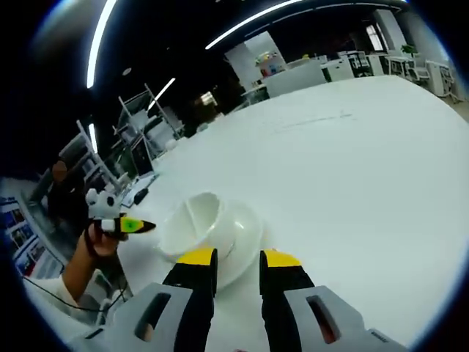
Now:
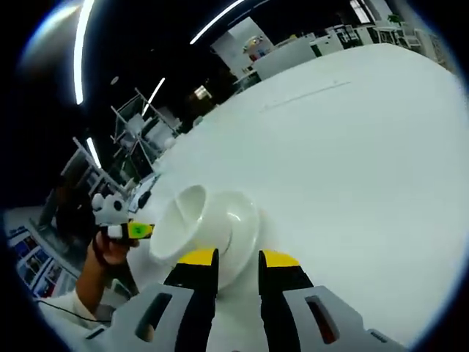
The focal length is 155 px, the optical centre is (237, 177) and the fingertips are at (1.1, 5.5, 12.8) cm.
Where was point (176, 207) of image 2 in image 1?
[186, 211]
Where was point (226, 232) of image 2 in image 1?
[230, 239]
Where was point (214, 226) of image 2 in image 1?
[222, 233]
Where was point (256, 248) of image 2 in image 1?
[258, 253]
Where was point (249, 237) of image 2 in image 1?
[251, 245]
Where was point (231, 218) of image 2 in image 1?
[236, 227]
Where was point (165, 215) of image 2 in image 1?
[173, 218]
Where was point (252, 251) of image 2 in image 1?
[253, 257]
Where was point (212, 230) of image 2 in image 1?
[220, 237]
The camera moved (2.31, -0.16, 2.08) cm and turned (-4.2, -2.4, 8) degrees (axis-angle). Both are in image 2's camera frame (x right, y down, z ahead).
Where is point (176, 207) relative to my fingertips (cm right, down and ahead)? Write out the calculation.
Match in image 1: (186, 211)
Lens distortion: small
Corrected for the turn = (186, 211) rotated by (4.2, 2.4, -8) degrees = (198, 205)
Disparity in x = 198 - 176 = 22 px
Pixels from centre = 198 - 237 = -39 px
Depth = (focal length × move right - pixels from centre × move ahead) / disparity = (155 × 2.31 - (-39) × 2.08) / 22 = (358.05 - (-81.12)) / 22 = 439.17 / 22 = 20.0 cm
Right of the camera ≈ -8.5 cm
Down from the camera ≈ 4.1 cm
Offset = (right, down, depth) - fingertips = (-8.5, 4.1, 20.0) - (1.1, 5.5, 12.8) = (-9.6, -1.4, 7.2) cm
Is that point where the fingertips would close? no
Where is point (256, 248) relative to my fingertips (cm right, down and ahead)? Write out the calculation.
Match in image 1: (258, 253)
Lens distortion: too large to triangulate
Depth by eye ≈ 15.9 cm
Right of the camera ≈ 2.1 cm
Down from the camera ≈ 8.0 cm
Offset = (right, down, depth) - fingertips = (2.1, 8.0, 15.9) - (1.1, 5.5, 12.8) = (1.0, 2.5, 3.1) cm
Is that point where the fingertips would close? no
